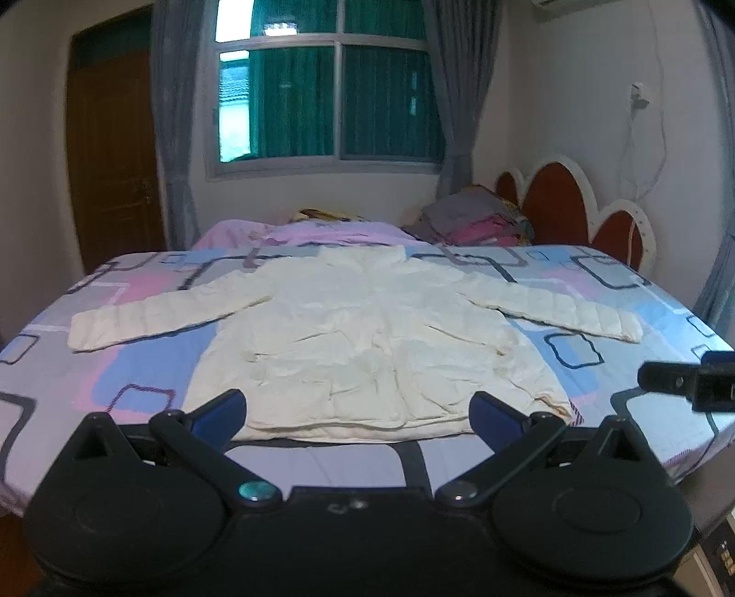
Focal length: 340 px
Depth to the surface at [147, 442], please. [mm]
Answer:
82
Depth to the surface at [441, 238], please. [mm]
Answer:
1868
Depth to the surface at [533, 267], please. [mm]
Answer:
913
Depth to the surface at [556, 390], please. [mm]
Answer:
419
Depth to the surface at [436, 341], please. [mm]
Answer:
538
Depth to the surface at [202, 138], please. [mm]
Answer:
1901
